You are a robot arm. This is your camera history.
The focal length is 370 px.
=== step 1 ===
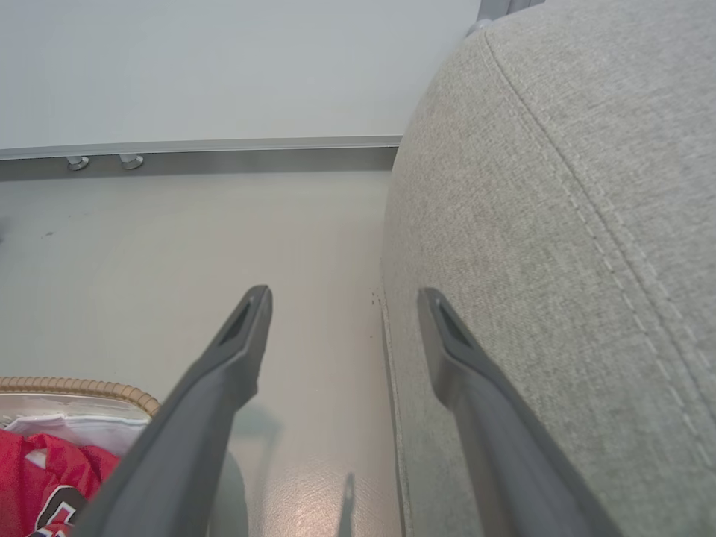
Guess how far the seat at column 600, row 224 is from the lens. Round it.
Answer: 5 inches
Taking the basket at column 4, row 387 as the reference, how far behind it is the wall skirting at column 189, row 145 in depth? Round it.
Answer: 12 inches
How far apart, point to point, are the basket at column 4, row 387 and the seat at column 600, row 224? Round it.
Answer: 15 inches
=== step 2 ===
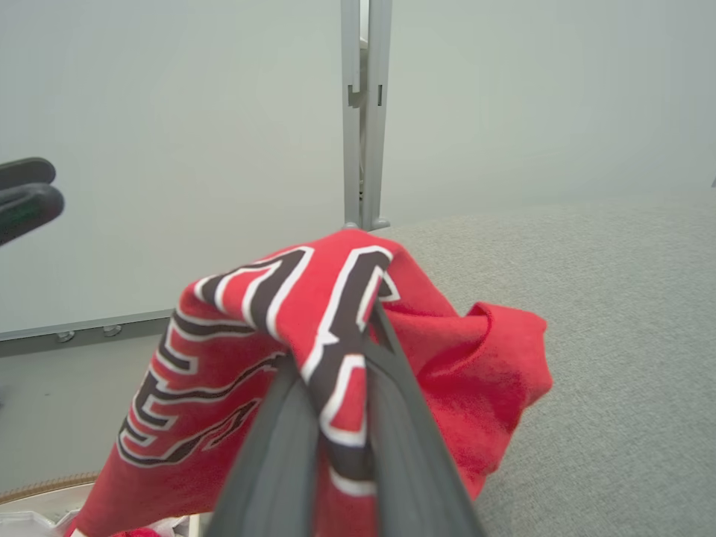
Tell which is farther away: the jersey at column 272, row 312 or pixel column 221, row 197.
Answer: pixel column 221, row 197
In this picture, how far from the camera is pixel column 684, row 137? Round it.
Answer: 35 inches
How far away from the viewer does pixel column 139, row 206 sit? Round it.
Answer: 25 inches
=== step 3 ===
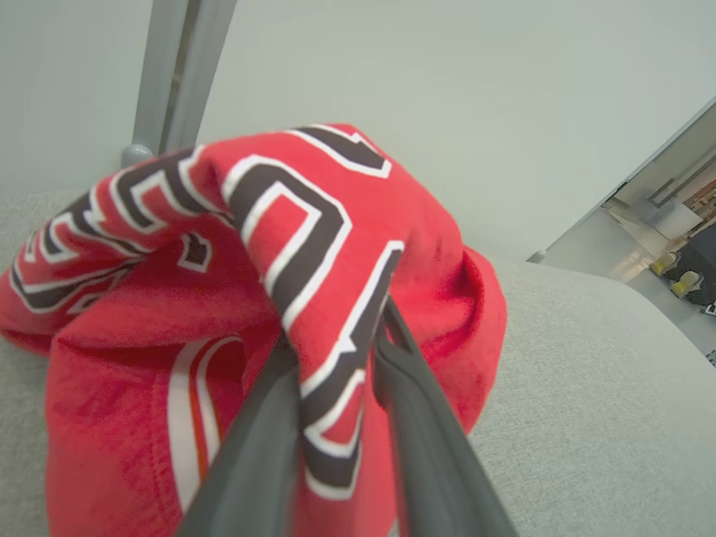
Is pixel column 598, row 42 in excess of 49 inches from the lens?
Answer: nope
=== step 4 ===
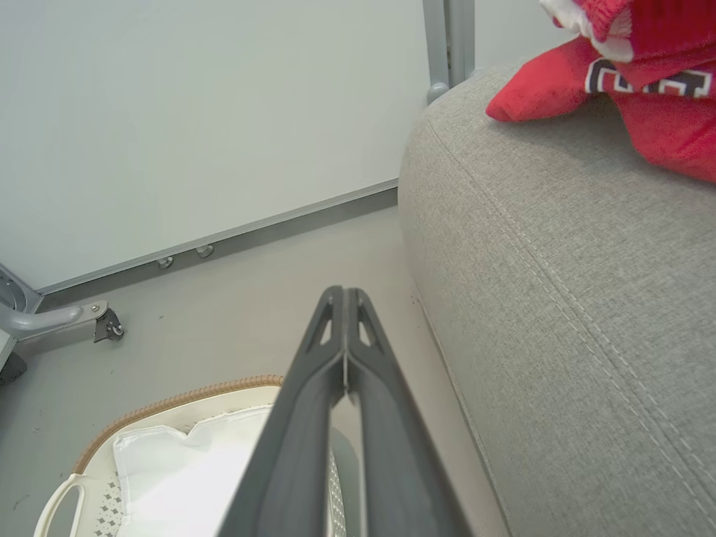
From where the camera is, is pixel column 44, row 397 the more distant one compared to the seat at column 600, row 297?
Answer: yep
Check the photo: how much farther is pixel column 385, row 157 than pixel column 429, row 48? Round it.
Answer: 5 inches
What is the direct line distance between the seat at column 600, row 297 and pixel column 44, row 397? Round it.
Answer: 35 inches
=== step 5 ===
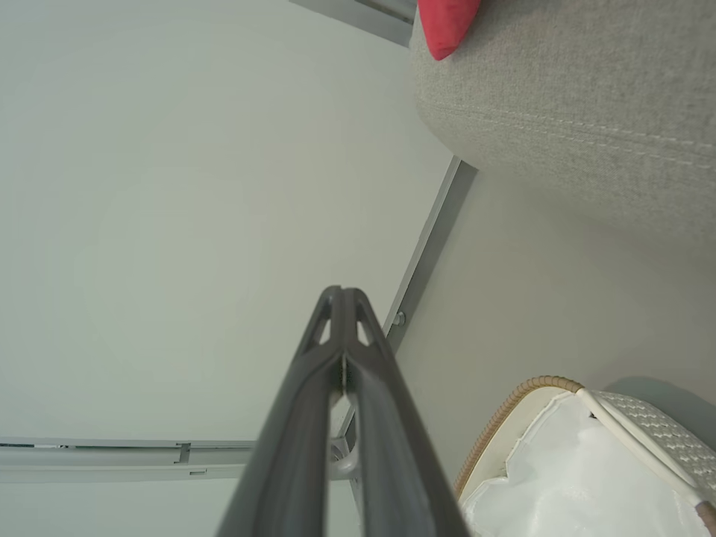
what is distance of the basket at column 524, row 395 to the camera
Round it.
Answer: 16 inches
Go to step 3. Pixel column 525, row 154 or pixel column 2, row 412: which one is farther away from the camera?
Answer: pixel column 525, row 154
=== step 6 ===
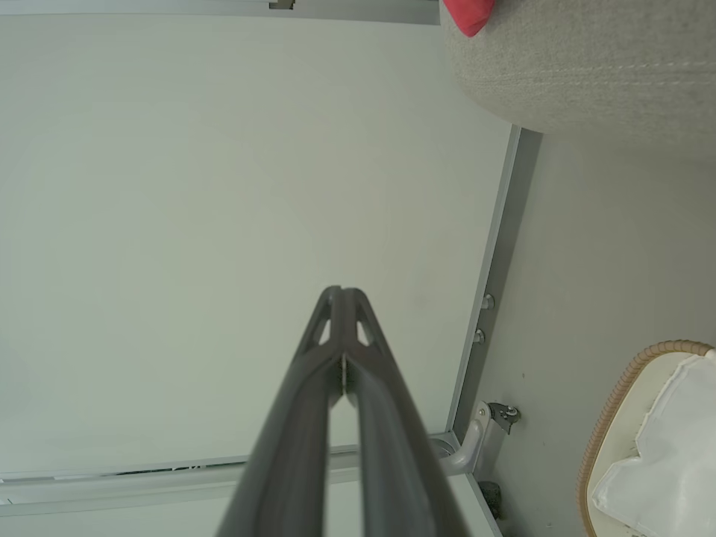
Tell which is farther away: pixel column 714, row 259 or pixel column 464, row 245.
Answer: pixel column 464, row 245
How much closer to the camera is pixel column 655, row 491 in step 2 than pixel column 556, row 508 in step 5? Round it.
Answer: 10 inches
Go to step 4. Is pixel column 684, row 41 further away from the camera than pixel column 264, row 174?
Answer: nope
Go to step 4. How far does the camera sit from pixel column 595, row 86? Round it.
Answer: 8 inches
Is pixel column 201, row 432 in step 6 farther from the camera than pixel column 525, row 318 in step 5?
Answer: yep
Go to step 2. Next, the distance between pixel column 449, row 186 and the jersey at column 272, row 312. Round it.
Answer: 30 inches
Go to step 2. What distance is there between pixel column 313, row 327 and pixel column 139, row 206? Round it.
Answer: 27 inches
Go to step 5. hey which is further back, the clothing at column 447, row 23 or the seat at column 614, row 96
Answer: the clothing
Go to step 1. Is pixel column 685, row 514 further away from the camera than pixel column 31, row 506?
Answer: nope
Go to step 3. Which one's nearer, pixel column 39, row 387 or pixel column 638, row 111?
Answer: pixel column 39, row 387
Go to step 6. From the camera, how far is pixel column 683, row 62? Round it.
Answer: 6 inches
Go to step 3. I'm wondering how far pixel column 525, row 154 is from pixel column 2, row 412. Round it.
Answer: 33 inches
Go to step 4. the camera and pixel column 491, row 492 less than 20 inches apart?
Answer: yep
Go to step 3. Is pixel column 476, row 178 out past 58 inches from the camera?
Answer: nope
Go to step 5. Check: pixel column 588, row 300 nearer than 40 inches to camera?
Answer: yep
